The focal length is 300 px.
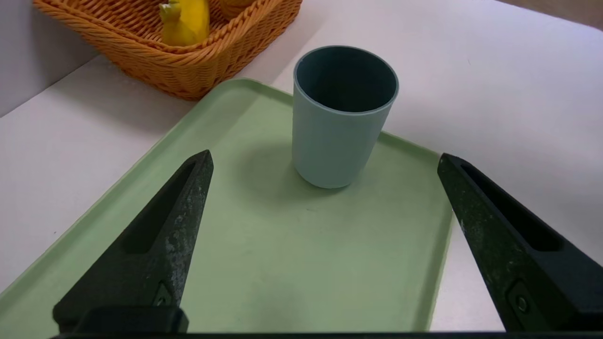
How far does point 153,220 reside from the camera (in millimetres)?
86

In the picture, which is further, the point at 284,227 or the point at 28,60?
the point at 28,60

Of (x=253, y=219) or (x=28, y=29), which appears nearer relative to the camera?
(x=253, y=219)

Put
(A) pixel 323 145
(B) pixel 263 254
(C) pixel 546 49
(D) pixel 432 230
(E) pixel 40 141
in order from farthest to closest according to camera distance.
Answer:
(C) pixel 546 49, (E) pixel 40 141, (D) pixel 432 230, (B) pixel 263 254, (A) pixel 323 145

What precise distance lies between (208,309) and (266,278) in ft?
0.15

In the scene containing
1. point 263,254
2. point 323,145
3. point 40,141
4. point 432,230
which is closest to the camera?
point 323,145

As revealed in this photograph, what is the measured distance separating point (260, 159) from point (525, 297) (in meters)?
0.24

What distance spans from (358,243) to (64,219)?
0.24m

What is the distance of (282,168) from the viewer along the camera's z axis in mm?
287

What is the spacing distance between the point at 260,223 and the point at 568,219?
283 millimetres

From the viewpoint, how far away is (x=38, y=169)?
0.27 m

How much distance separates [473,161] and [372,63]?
0.17 m

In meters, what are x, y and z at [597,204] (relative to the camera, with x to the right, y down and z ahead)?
(0.286, 0.031, 0.290)

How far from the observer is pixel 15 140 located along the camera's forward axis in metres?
0.29

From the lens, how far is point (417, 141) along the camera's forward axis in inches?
12.62

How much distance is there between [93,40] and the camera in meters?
0.28

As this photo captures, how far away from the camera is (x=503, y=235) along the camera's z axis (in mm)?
83

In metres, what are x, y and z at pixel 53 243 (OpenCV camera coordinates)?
(-0.196, 0.057, 0.237)

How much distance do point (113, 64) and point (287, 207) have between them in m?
0.29

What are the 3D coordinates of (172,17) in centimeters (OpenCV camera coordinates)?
(-13.9, -16.7, 32.5)

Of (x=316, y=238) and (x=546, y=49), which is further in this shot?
(x=546, y=49)

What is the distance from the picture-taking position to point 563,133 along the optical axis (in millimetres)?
341

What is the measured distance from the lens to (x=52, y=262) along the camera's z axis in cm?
22.4
